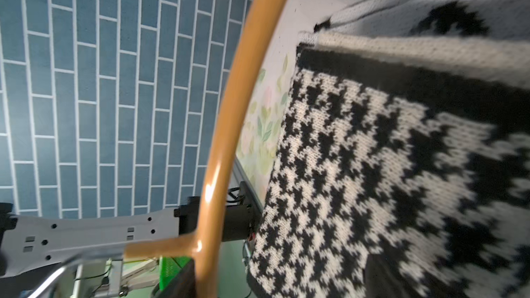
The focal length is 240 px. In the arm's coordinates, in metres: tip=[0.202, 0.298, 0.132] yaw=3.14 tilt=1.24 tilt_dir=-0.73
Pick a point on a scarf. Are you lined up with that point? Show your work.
Scarf: pixel (397, 166)
Where the gripper would land if lowered vertically: (428, 243)
Offset right in the image: about -0.013 m
Offset up in the image: about 0.040 m
Image right, in the arm's axes = (cos(yaw), sin(yaw)) = (cos(3.14), sin(3.14)) = (-1.000, 0.002)
Image up, in the arm's axes = (-sin(yaw), cos(yaw)) = (-0.002, -1.000)
Move = offset right * image right + offset up * image up = -0.013 * (-1.000, 0.002) + 0.040 * (-0.002, -1.000) = (0.013, -0.040) m
Goal = tip + move = (0.202, 0.298) + (0.013, -0.040) = (0.215, 0.258) m
Length of the move = sqrt(0.013^2 + (-0.040)^2) = 0.042 m
Lined up (within 0.02 m)? 0.042 >= 0.02, so no
